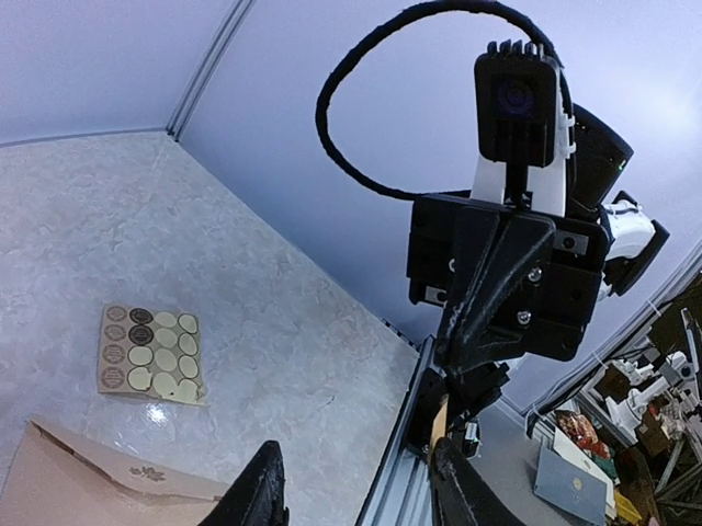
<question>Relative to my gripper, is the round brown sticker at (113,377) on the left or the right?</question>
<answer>left</answer>
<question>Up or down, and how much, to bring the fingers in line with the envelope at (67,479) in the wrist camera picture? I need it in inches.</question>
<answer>6.5 down</answer>
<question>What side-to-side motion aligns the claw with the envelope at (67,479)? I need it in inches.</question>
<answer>9.1 to the left</answer>
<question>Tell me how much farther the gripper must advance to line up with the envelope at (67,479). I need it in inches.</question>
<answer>2.3</answer>
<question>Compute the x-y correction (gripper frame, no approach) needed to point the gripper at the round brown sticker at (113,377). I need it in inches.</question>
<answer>9.0 to the left, then 5.8 down</answer>
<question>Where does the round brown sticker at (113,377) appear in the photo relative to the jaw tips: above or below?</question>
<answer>above</answer>
